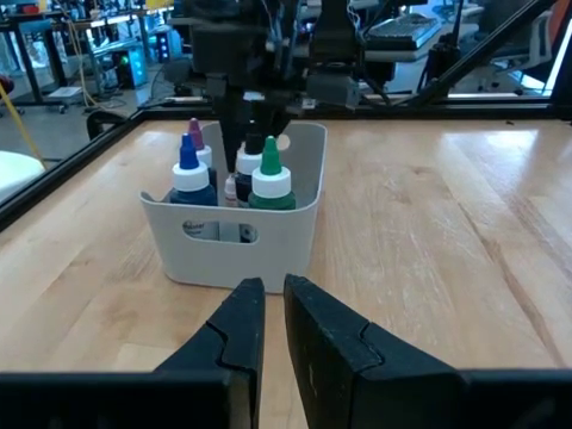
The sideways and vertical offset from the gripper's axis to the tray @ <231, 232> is 0.013 m left and 0.056 m down.
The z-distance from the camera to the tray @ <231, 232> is 0.295 m.
